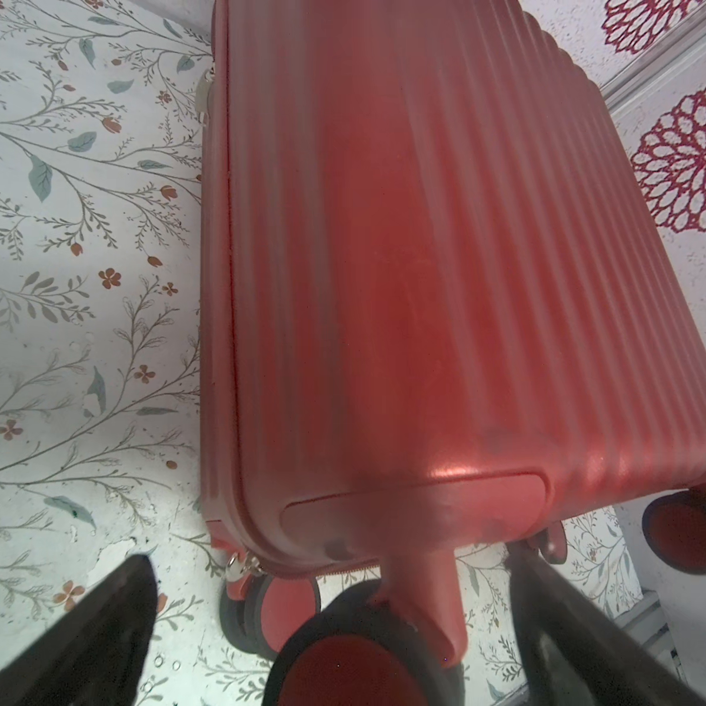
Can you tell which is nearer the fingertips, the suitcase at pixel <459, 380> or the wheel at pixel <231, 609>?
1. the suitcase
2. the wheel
1
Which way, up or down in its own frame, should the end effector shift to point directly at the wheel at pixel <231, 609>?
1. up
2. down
2
